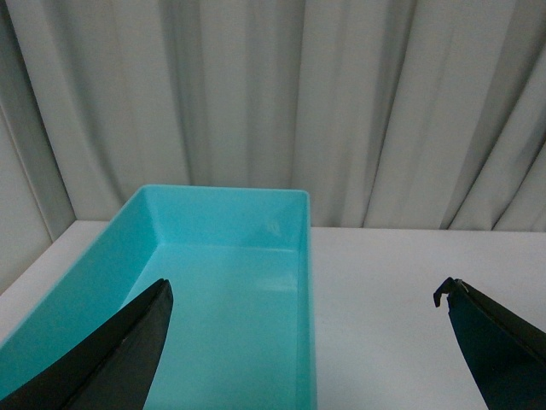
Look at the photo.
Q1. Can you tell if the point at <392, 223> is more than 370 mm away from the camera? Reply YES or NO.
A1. YES

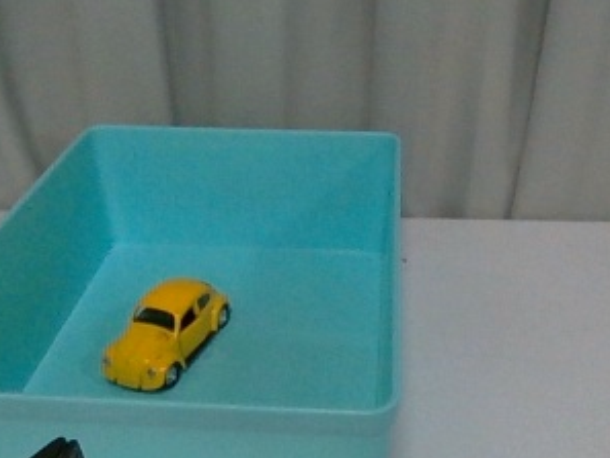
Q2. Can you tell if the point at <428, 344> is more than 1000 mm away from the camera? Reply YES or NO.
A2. NO

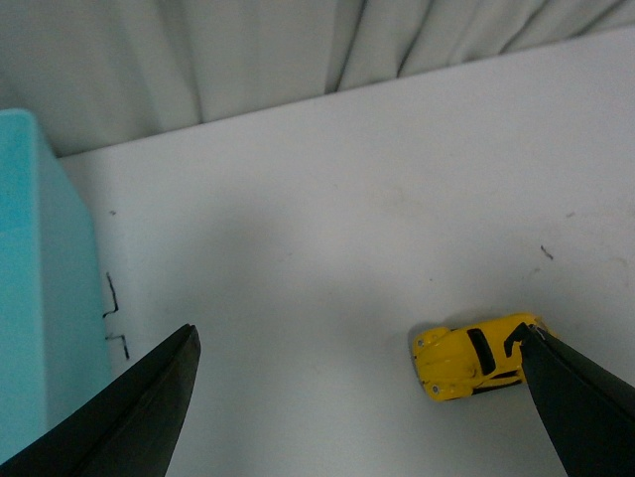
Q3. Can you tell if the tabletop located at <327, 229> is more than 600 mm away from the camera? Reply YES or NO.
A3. NO

